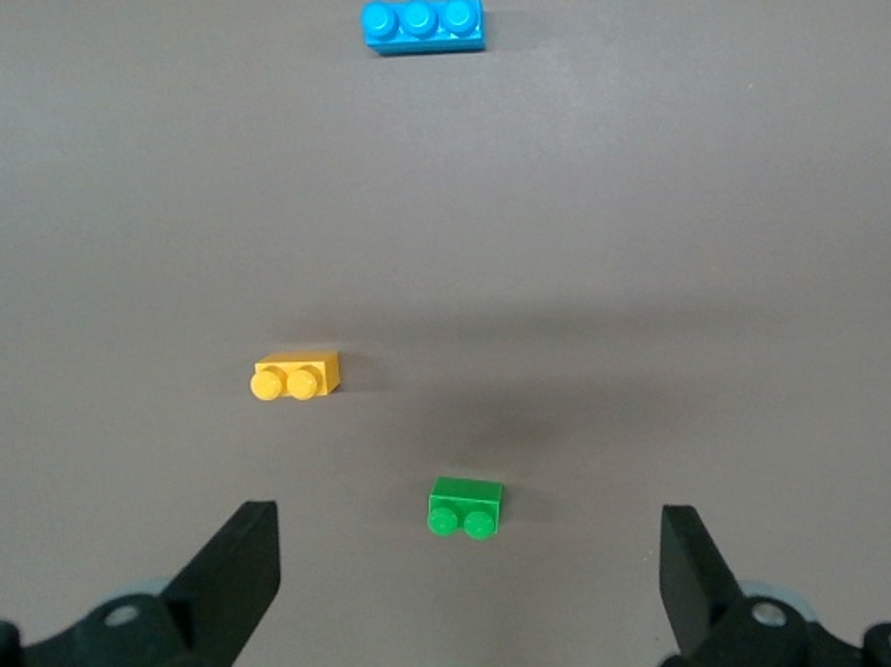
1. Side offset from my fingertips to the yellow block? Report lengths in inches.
Left 6.6 inches
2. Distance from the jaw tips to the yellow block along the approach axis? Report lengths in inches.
15.0 inches
